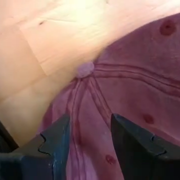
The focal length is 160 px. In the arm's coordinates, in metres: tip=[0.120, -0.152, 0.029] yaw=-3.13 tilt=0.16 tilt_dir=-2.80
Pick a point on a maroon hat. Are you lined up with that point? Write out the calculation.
Maroon hat: at (155, 75)
Going straight down, the gripper lands at: (78, 105)
Error right in the image ≈ 0.057 m
Error up in the image ≈ 0.026 m
Image right, in the arm's axes = (cos(yaw), sin(yaw)) = (cos(-3.13), sin(-3.13)) = (-1.000, -0.012)
Image up, in the arm's axes = (-sin(yaw), cos(yaw)) = (0.012, -1.000)
Move = error right × image right + error up × image up = 0.057 × (-1.000, -0.012) + 0.026 × (0.012, -1.000) = (-0.057, -0.027) m
Target = tip + move = (0.120, -0.152) + (-0.057, -0.027) = (0.063, -0.179) m
Length of the move = √((-0.057)² + (-0.027)²) = 0.063 m
Lined up (within 0.02 m)? 0.063 ≥ 0.02, so no
